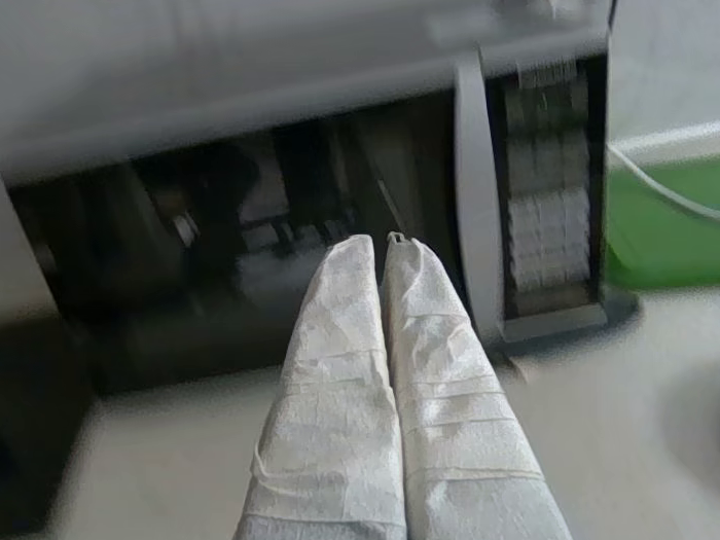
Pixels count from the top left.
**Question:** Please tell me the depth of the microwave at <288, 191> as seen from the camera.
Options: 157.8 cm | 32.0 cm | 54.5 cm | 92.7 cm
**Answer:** 54.5 cm

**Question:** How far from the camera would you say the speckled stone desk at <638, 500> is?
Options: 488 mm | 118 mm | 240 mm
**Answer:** 488 mm

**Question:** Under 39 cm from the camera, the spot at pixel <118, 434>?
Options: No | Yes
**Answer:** No

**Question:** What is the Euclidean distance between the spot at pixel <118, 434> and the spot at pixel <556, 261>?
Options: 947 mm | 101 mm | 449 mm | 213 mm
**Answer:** 449 mm

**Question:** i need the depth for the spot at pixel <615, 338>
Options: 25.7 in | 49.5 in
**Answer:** 25.7 in

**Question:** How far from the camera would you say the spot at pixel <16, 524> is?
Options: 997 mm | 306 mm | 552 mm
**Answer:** 552 mm

